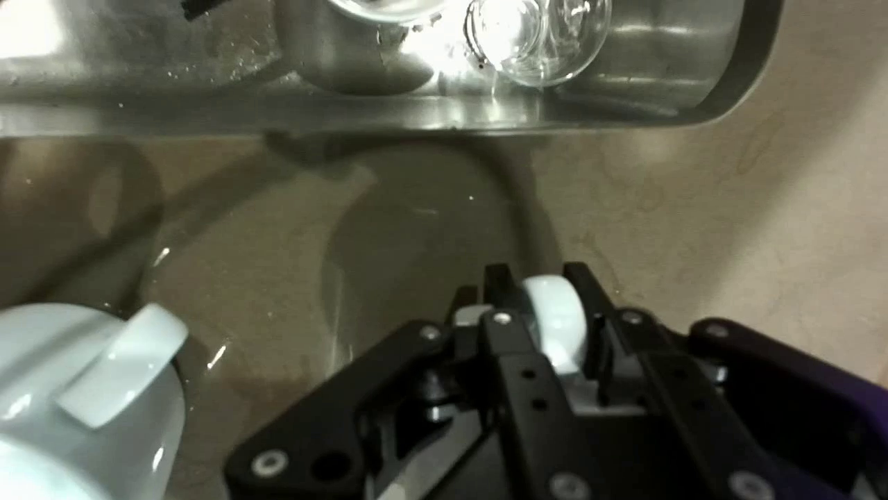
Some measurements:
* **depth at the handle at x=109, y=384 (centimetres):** 12.2
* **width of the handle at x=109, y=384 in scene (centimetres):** 1.3
